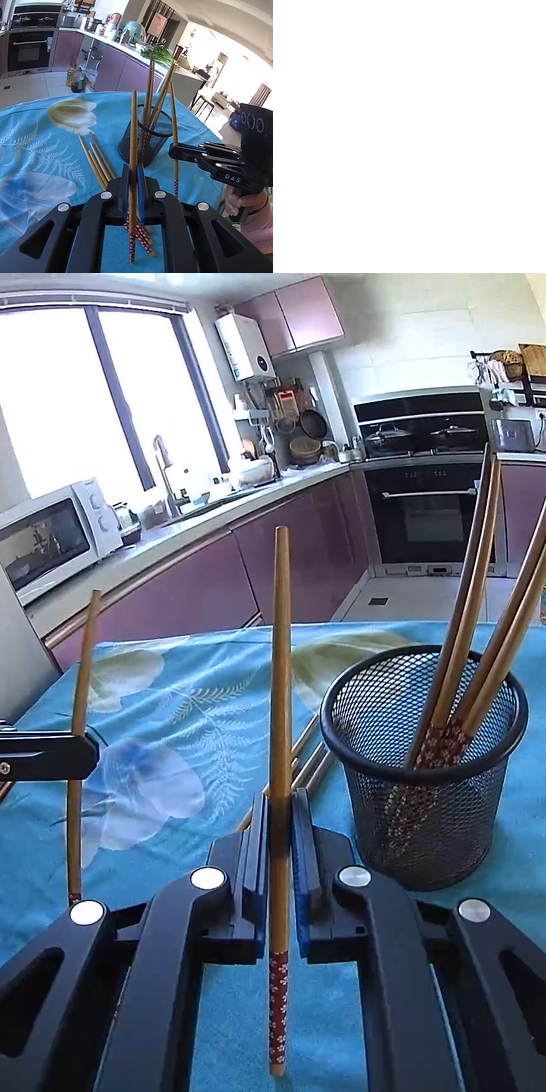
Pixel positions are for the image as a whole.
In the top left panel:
In this image, the depth of the blue flowered cloth at column 17, row 144 is roughly 19.1 cm.
The depth of the spot at pixel column 251, row 124 is 15.1 cm.
The spot at pixel column 222, row 131 sits 302.8 cm from the camera.
The spot at pixel column 237, row 149 sits 19.5 cm from the camera.
The nearer to the camera, of the spot at pixel column 199, row 191 and the spot at pixel column 142, row 167, is the spot at pixel column 142, row 167.
Of the spot at pixel column 182, row 84 and the spot at pixel column 77, row 114, nearest the camera position is the spot at pixel column 77, row 114.
